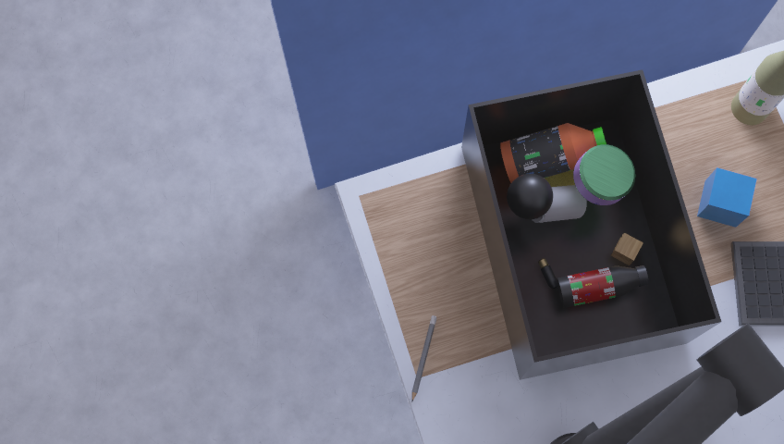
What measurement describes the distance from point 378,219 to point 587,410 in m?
0.428

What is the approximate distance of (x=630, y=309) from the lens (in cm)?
152.7

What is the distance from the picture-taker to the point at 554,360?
1361mm

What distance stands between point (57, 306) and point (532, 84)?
116.6cm

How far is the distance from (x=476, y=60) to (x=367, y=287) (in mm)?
604

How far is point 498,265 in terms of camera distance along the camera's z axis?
4.828 feet

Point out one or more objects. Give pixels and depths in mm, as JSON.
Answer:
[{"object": "block", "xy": [727, 197], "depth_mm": 1516}]

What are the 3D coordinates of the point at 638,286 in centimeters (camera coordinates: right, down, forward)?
(37.7, 9.8, 153.8)

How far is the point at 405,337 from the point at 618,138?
18.47 inches

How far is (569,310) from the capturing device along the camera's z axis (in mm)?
1528

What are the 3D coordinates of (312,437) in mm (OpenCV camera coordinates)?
(-171, 465, 2175)

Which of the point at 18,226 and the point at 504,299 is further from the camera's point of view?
the point at 18,226

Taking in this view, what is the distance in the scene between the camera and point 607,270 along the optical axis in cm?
149.0

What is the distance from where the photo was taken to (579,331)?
1518mm

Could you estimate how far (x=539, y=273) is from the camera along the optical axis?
1.545 metres

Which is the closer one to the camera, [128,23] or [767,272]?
[767,272]

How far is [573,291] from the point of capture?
148.2cm

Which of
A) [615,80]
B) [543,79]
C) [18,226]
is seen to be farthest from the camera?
[18,226]
